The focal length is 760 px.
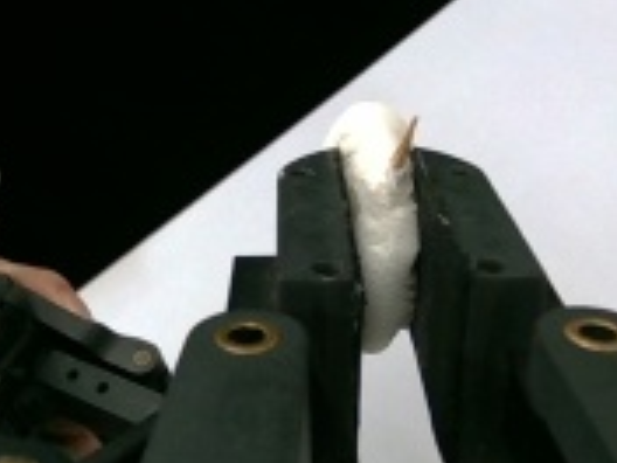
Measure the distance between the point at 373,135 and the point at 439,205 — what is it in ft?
0.09

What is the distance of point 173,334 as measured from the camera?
40.1 centimetres

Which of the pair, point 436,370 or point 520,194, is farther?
point 520,194

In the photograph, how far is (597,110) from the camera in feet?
1.10

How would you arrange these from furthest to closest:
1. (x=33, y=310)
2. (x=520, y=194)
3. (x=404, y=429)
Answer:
(x=520, y=194)
(x=404, y=429)
(x=33, y=310)

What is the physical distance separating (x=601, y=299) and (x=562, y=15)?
8.33 inches

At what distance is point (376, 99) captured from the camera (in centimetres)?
46.7

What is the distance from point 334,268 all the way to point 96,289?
0.43m

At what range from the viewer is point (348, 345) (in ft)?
0.26

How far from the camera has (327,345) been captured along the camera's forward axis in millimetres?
80

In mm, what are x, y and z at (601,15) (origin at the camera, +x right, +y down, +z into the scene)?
(154, -114, 392)

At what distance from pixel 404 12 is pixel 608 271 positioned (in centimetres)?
96.3

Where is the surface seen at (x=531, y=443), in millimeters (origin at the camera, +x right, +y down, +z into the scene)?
(22, 21, 77)

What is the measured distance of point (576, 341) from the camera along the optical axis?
71 mm

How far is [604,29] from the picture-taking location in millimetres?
379

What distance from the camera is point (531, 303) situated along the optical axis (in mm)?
78

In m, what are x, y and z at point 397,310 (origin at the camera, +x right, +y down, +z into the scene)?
(0.011, 0.010, 0.096)

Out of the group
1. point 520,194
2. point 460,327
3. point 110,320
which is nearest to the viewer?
point 460,327

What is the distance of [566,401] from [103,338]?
0.545ft

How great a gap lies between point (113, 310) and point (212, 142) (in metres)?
0.74

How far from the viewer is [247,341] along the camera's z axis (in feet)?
0.24

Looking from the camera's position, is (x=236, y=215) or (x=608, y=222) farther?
(x=236, y=215)
